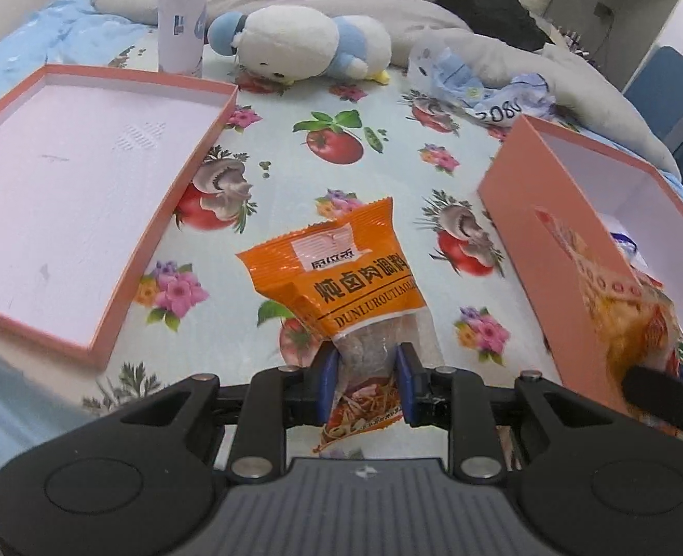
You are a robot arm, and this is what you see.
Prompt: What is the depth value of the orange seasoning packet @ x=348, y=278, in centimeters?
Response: around 15 cm

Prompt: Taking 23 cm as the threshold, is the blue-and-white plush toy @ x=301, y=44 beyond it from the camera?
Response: yep

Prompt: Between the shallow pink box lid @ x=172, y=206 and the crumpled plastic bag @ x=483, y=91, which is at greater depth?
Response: the crumpled plastic bag

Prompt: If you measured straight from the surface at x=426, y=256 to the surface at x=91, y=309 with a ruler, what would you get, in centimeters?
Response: around 29 cm

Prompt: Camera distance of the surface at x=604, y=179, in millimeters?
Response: around 457 mm

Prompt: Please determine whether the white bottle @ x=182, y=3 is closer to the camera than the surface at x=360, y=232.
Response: nope

